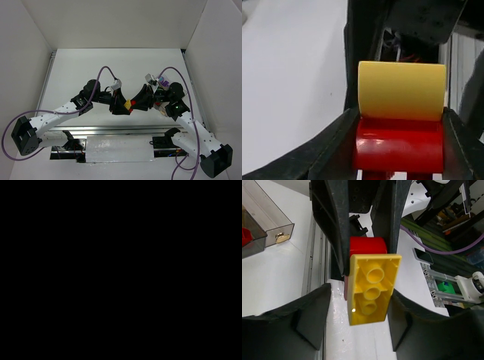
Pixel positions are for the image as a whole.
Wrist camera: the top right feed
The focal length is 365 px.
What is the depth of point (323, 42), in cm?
73.4
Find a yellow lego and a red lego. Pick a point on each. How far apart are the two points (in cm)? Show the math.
Yellow lego: pixel (402, 89), depth ≈ 13.2 cm
Red lego: pixel (399, 144), depth ≈ 12.8 cm
Difference across the image ≈ 1.9 cm
Depth difference = 13.2 − 12.8 = 0.4 cm
Distance = √(difference across the image² + depth difference²) = √(1.9² + 0.4²) = 1.9 cm
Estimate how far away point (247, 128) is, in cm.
64.0
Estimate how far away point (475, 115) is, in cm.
17.2
